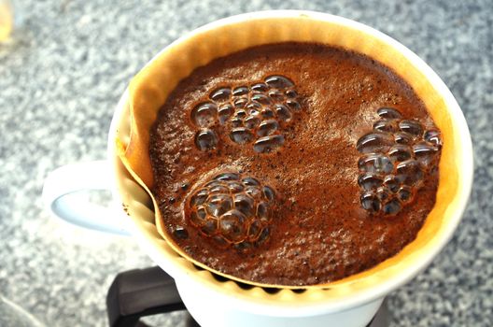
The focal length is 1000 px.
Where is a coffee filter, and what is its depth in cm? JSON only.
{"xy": [283, 32], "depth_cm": 38.0}
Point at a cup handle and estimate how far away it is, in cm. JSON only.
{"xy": [77, 204], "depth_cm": 38.0}
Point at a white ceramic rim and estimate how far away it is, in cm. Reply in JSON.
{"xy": [344, 299], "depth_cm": 31.8}
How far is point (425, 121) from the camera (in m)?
0.363
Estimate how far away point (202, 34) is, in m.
0.372
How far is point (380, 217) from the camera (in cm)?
34.8
